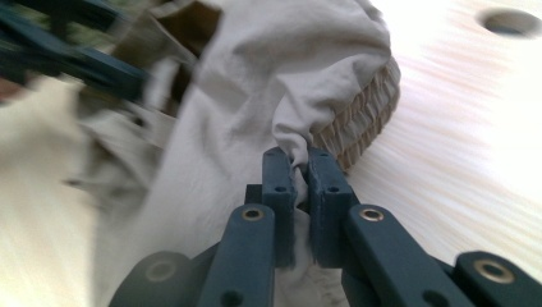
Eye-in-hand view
3D dist the point at x=239, y=37 to the point at x=339, y=26 ... 5 cm.
estimated depth of the point at x=307, y=72 ... 13 cm.
the point at x=334, y=96 camera depth ... 11 cm.
the point at x=307, y=72–the point at x=500, y=267 distance ... 10 cm.
depth of the point at x=500, y=267 ... 5 cm.
farther of the point at x=538, y=209 and the point at x=239, y=69 ... The point at x=538, y=209.
line length the point at x=239, y=69 to the point at x=538, y=209 ... 19 cm.
distance from camera to the point at x=239, y=37 ... 14 cm.
